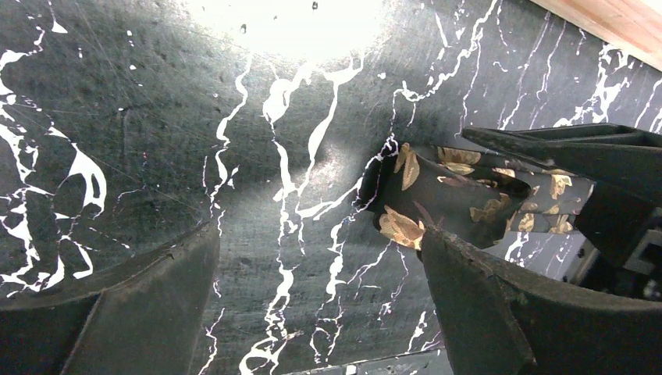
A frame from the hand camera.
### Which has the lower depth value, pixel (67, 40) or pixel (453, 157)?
pixel (67, 40)

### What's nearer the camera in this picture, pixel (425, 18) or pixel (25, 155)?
pixel (25, 155)

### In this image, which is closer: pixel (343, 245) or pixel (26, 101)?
pixel (26, 101)

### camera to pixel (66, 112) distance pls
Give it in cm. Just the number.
13.0

